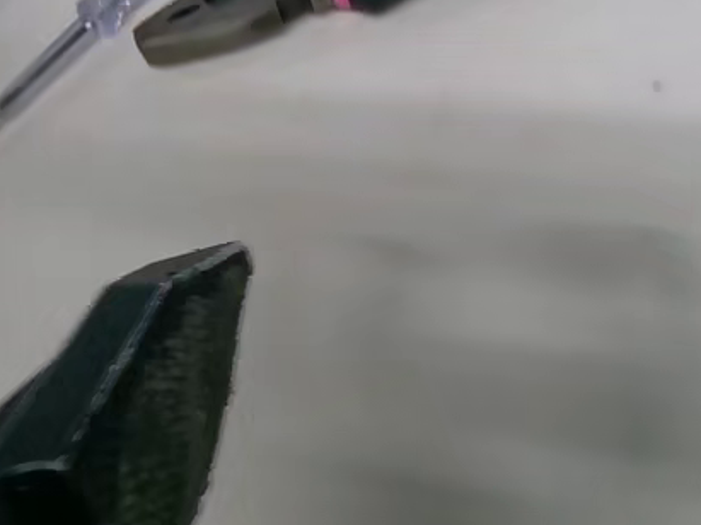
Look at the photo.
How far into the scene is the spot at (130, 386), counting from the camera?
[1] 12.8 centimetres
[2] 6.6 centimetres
[2]
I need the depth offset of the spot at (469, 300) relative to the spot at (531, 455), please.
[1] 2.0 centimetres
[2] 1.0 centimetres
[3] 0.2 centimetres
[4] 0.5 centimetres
[1]
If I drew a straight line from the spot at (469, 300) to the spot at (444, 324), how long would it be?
0.8 centimetres
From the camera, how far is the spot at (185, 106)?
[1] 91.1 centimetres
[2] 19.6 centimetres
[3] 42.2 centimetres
[2]
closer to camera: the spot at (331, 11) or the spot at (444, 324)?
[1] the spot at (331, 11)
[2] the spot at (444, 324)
[2]
